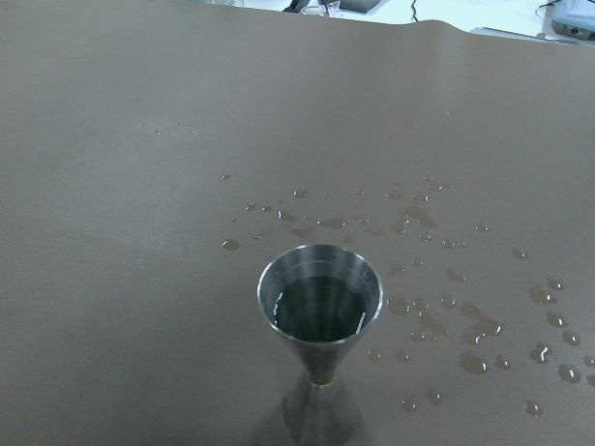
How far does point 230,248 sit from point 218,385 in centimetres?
11.6

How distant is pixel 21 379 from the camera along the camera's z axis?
25.2cm

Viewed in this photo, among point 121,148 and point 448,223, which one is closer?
point 448,223

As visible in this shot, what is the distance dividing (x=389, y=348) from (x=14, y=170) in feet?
1.248

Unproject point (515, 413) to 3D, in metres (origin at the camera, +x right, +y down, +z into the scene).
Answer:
(0.117, 0.103, 0.242)

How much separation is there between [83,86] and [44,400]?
462mm

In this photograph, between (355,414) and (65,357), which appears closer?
(355,414)

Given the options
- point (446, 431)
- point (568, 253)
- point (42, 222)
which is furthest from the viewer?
point (42, 222)

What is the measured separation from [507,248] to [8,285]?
0.364 m

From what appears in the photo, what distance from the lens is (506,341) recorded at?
27.8cm

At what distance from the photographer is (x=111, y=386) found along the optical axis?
9.87 inches

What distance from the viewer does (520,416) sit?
240mm

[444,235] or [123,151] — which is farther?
[123,151]

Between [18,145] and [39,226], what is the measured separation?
0.509 ft

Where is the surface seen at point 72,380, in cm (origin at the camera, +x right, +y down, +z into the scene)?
(-12.8, 8.9, 25.3)

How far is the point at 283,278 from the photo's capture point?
16.9 centimetres

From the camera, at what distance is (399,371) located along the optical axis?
26.1 cm

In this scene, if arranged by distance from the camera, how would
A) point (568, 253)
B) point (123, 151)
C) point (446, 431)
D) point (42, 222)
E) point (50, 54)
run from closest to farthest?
point (446, 431) → point (568, 253) → point (42, 222) → point (123, 151) → point (50, 54)

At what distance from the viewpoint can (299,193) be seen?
0.400 m

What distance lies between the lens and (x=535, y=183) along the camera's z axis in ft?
1.371

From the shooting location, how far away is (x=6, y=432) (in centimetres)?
22.8

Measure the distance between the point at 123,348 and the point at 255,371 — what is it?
8.2 cm

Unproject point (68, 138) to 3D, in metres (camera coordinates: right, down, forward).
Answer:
(-0.243, -0.089, 0.476)
